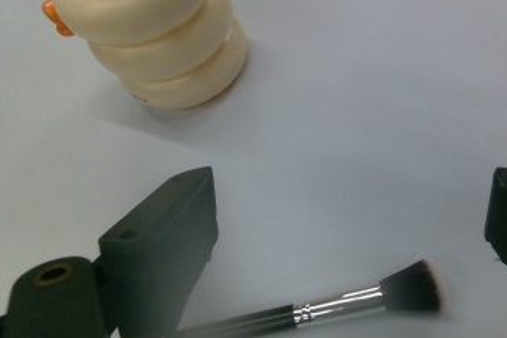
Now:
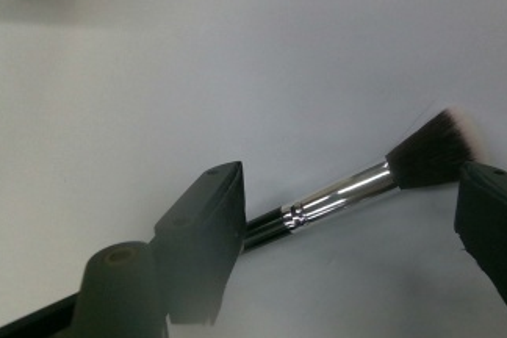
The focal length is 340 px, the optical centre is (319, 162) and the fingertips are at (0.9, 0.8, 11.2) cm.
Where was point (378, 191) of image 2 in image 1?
[369, 306]
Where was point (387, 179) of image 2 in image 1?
[377, 297]
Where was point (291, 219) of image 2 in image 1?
[299, 315]
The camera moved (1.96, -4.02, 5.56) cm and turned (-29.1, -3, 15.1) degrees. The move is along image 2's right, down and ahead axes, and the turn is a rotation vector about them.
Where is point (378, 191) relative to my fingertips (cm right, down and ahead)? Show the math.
In image 1: (369, 306)
Lens distortion: small
Corrected for the turn = (369, 306) rotated by (29.1, 3, -15.1) degrees = (395, 109)
Parallax in y = 109 − 191 = -82 px
Pixels from centre = 109 − 162 = -53 px
Depth = (focal length × move down − pixels from centre × move ahead) / parallax = (340 × (-4.02) − (-53) × 5.56) / (-82) = (-1366.8 − (-294.68)) / (-82) = -1072.12 / (-82) = 13.1 cm
Right of the camera = (x − centre x) × depth / focal length = (378 − 319) × 13.1 / 340 = 2.3 cm
Down from the camera = (y − centre y) × depth / focal length = (191 − 162) × 13.1 / 340 = 1.1 cm
Offset = (right, down, depth) − fingertips = (2.3, 1.1, 13.1) − (0.9, 0.8, 11.2) = (1.4, 0.3, 1.9) cm
Would the fingertips close on that exact spot? no
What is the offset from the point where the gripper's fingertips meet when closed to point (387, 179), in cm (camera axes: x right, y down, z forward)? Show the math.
In image 1: (377, 297)
Lens distortion: small
Corrected for the turn = (377, 297) rotated by (29.1, 3, -15.1) degrees = (402, 99)
Parallax in y = 99 − 179 = -80 px
Pixels from centre = 99 − 162 = -63 px
Depth = (focal length × move down − pixels from centre × move ahead) / parallax = (340 × (-4.02) − (-63) × 5.56) / (-80) = (-1366.8 − (-350.28)) / (-80) = -1016.52 / (-80) = 12.7 cm
Right of the camera = (x − centre x) × depth / focal length = (387 − 319) × 12.7 / 340 = 2.5 cm
Down from the camera = (y − centre y) × depth / focal length = (179 − 162) × 12.7 / 340 = 0.6 cm
Offset = (right, down, depth) − fingertips = (2.5, 0.6, 12.7) − (0.9, 0.8, 11.2) = (1.6, -0.2, 1.5) cm
Would the fingertips close on that exact spot? no
